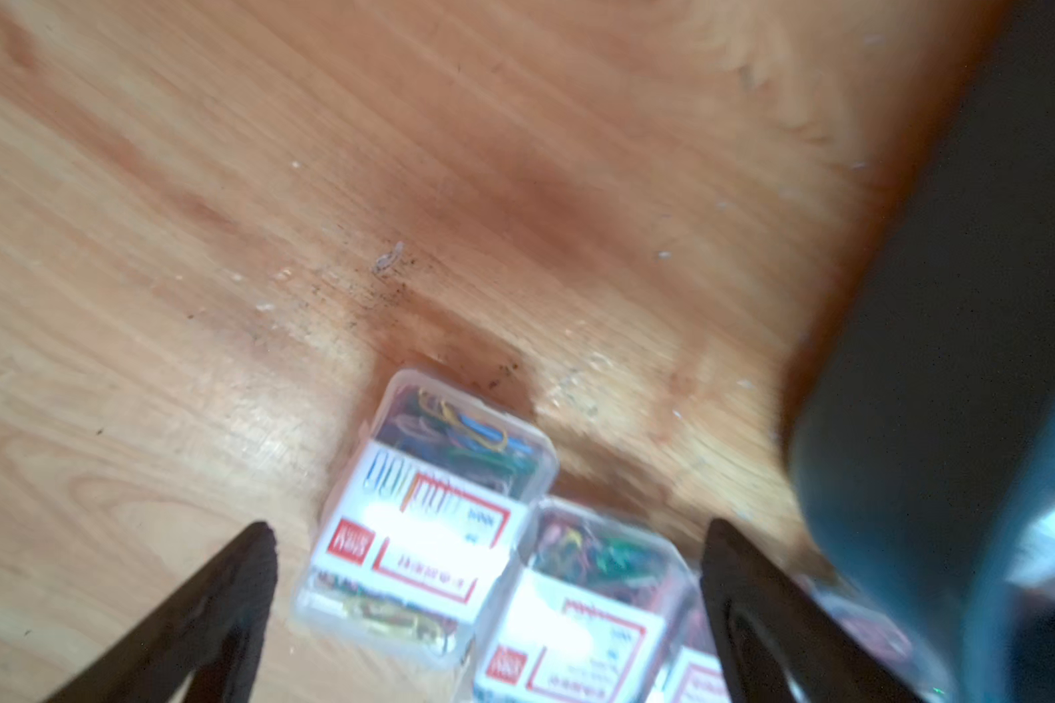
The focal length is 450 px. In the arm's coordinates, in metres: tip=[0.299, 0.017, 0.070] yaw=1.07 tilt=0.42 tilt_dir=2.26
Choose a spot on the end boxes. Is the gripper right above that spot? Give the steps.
End boxes: pixel (430, 513)
Where the gripper would land: (473, 485)
Error right in the image ≈ -0.011 m
Error up in the image ≈ -0.006 m
Image right, in the arm's axes = (cos(yaw), sin(yaw)) = (cos(1.07), sin(1.07)) = (0.480, 0.877)
Image up, in the arm's axes = (-sin(yaw), cos(yaw)) = (-0.877, 0.480)
Move = error right × image right + error up × image up = -0.011 × (0.480, 0.877) + (-0.006) × (-0.877, 0.480) = (0.000, -0.013) m
Target = tip + move = (0.299, 0.017) + (0.000, -0.013) = (0.299, 0.004) m
Length of the move = √(0.000² + (-0.013)²) = 0.013 m
Lined up (within 0.02 m)? 0.013 < 0.02, so yes
